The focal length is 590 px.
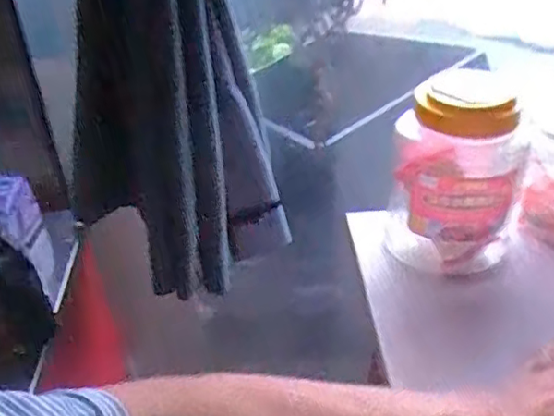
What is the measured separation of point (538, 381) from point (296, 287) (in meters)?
0.937

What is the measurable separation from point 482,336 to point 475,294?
4.1 centimetres

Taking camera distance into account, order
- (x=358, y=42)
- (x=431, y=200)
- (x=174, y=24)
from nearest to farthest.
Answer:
(x=174, y=24)
(x=431, y=200)
(x=358, y=42)

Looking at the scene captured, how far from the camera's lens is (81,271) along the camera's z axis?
0.811 meters

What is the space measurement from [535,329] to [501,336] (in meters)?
0.032

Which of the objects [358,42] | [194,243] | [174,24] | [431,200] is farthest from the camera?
[358,42]

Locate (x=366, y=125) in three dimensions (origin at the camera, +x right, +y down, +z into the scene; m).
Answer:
(0.169, -0.157, 1.123)

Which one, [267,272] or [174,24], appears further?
[267,272]

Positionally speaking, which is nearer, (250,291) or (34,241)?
(34,241)

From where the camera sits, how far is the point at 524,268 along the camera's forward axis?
557mm

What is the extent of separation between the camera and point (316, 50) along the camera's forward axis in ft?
3.028

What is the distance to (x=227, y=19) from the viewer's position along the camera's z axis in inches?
21.88

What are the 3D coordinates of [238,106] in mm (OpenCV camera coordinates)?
(-39, -104, 608)

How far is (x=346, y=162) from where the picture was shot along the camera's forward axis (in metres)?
1.125

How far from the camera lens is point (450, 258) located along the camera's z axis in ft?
1.780

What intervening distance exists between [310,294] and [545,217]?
0.818m

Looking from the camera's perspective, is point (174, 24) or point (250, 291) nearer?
point (174, 24)

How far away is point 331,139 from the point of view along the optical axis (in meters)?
1.077

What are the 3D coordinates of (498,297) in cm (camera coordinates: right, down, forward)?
(20.7, 8.3, 55.5)

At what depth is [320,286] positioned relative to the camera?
1336mm

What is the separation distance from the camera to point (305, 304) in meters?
1.340

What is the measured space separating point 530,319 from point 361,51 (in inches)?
22.16

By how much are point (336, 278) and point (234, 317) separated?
0.242 meters
